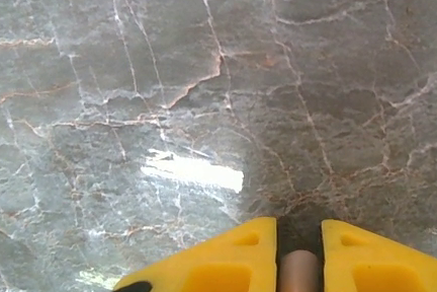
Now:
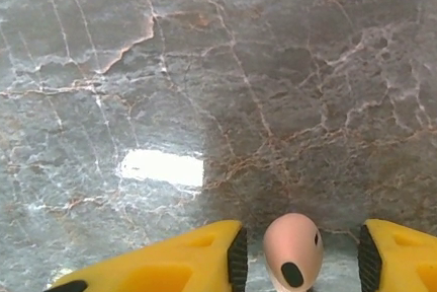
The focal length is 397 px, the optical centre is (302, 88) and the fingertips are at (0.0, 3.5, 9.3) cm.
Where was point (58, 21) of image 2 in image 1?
[127, 58]
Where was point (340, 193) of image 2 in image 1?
[398, 231]
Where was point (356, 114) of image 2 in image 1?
[418, 154]
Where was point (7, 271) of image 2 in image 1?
out of view
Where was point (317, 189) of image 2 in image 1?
[375, 226]
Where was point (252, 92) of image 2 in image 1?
[315, 131]
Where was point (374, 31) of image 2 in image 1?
out of view
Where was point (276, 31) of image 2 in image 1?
[342, 73]
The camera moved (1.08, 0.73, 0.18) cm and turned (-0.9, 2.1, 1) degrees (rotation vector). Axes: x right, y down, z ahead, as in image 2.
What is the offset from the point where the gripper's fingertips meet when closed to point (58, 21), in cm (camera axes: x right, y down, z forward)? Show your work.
Same point in image 1: (127, 58)
Lens distortion: small
Corrected for the turn = (127, 58) rotated by (0.9, -2.1, -1) degrees = (109, 54)
Shift in x = 109 - 58 = 51 px
Pixels from centre = 109 - 302 = -193 px
Depth = (focal length * move right - pixels from centre * move ahead) / shift = (397 * 1.08 - (-193) * 0.18) / 51 = (428.76 - (-34.74)) / 51 = 463.5 / 51 = 9.1 cm
Right of the camera = (x - centre x) * depth / focal length = (58 - 302) * 9.1 / 397 = -5.6 cm
Down from the camera = (y - centre y) * depth / focal length = (21 - 88) * 9.1 / 397 = -1.5 cm
Offset = (right, down, depth) - fingertips = (-5.6, -1.5, 9.1) - (0.0, 3.5, 9.3) = (-5.6, -5.0, -0.2) cm
Between the fingers? no
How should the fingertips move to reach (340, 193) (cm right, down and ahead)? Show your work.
Same point in image 1: (398, 231)
Lens distortion: small
Corrected for the turn = (398, 231) rotated by (0.9, -2.1, -1) degrees = (385, 221)
Shift in x = 385 - 340 = 45 px
Pixels from centre = 385 - 302 = 83 px
Depth = (focal length * move right - pixels from centre * move ahead) / shift = (397 * 1.08 - 83 * 0.18) / 45 = (428.76 - 14.94) / 45 = 413.82 / 45 = 9.2 cm
Right of the camera = (x - centre x) * depth / focal length = (340 - 302) * 9.2 / 397 = 0.9 cm
Down from the camera = (y - centre y) * depth / focal length = (193 - 88) * 9.2 / 397 = 2.4 cm
Offset = (right, down, depth) - fingertips = (0.9, 2.4, 9.2) - (0.0, 3.5, 9.3) = (0.9, -1.1, -0.1) cm
Between the fingers? maybe
